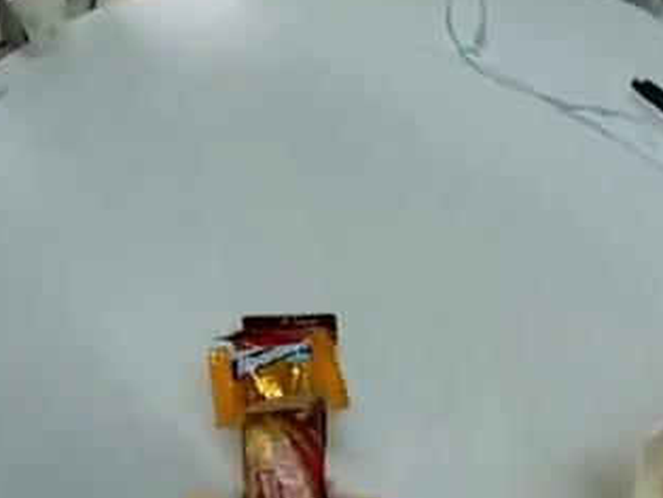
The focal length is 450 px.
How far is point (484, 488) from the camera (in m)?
0.14
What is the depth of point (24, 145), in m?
0.29
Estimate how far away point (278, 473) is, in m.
0.12
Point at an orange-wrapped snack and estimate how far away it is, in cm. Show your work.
Pixel: (282, 357)
Edge pixels: (210, 376), (336, 356)
Size in pixels = sqrt((336 - 210)**2 + (376 - 356)**2) = 128 px
Actual size ~ 4.0 cm
Distance = focal length * actual size / size in pixels = 450 * 4.0 / 128 = 14.1 cm
